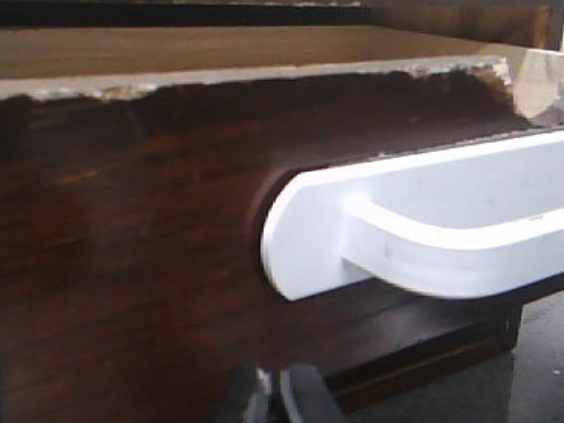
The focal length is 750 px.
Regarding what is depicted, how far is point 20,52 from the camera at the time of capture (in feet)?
0.886

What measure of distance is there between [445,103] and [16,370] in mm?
114

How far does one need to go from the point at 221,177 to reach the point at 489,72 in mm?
81

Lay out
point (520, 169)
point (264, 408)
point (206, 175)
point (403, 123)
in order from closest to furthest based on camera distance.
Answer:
point (264, 408) < point (206, 175) < point (403, 123) < point (520, 169)

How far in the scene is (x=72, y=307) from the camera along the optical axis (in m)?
0.141

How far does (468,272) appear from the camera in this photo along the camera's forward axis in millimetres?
155

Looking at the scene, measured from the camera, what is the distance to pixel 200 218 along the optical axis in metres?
0.151

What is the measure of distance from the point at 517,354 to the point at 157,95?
36.3 cm

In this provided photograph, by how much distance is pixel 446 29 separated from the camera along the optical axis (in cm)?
40.2

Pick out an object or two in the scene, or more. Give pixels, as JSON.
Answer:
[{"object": "white bar handle", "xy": [504, 212]}]

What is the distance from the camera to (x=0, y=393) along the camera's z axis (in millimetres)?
138

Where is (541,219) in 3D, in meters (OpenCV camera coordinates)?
(0.058, 0.002, 0.170)

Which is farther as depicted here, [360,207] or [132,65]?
[132,65]

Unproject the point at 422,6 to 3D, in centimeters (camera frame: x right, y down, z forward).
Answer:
(6.1, -8.9, 32.8)

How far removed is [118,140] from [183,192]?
1.8cm

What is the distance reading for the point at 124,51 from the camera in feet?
0.974

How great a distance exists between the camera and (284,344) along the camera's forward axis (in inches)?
6.92

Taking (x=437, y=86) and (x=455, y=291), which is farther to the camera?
(x=437, y=86)
